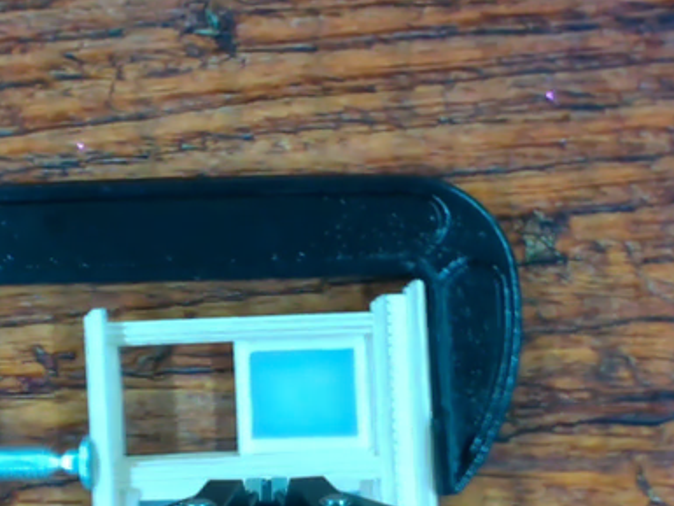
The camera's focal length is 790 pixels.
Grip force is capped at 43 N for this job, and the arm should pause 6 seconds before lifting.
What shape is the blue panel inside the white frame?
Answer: Roughly square
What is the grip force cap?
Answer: 43 N
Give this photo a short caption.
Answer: Clamp and white frame on wood
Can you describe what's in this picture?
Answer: A black clamp lies around a white frame with a blue panel on a worn, brown wooden surface.
What's the camera depth reading for point 317,419 in mm? A rough figure will do. Just the number.
Answer: 354
Depth reading at the black clamp near 179,242 in mm? A rough figure will do. Just the number.
Answer: 350
